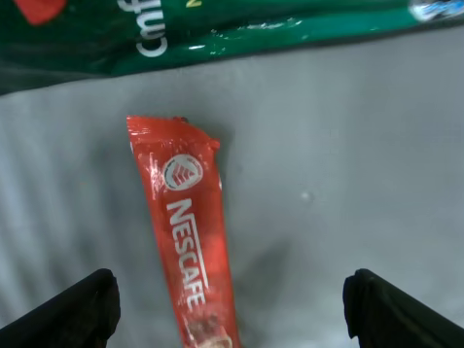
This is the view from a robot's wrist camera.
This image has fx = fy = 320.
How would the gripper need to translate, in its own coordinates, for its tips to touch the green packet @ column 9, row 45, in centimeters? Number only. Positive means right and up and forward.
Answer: (-5.9, +6.6, +1.9)
